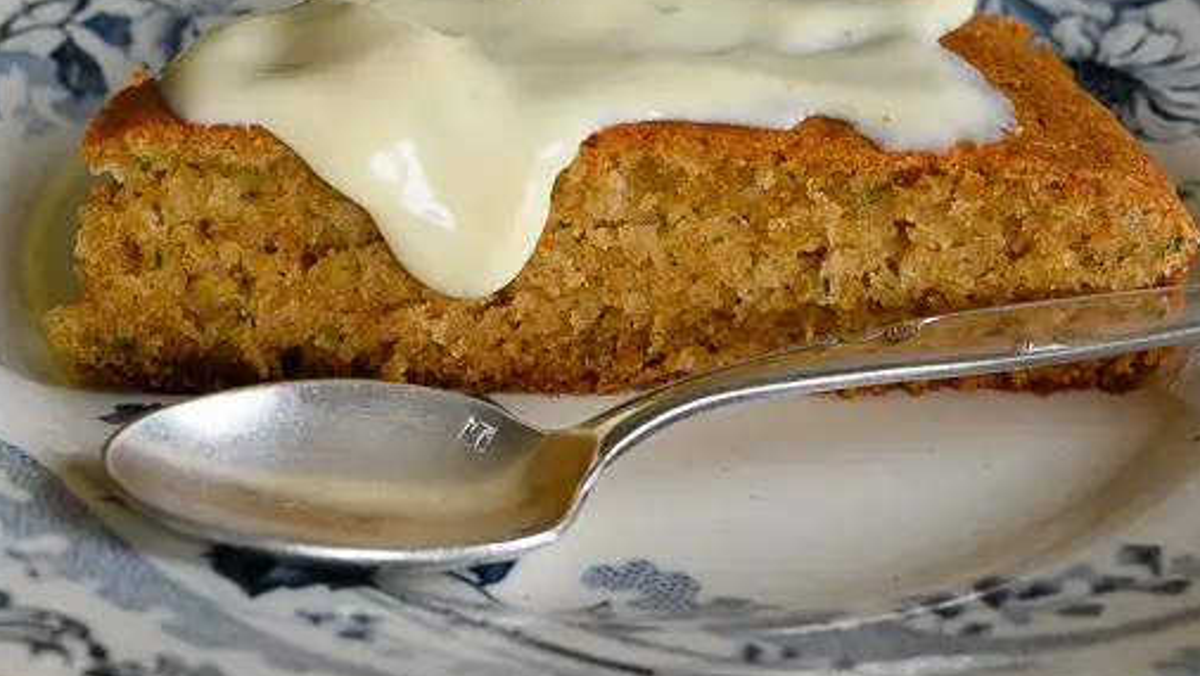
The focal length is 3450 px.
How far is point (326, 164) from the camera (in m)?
0.390
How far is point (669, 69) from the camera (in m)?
0.399
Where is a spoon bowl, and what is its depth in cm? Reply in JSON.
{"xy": [352, 473], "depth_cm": 37.2}
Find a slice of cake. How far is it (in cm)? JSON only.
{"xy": [613, 236], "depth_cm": 40.4}
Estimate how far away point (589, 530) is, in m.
0.376
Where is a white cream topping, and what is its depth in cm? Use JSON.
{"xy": [591, 55], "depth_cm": 40.1}
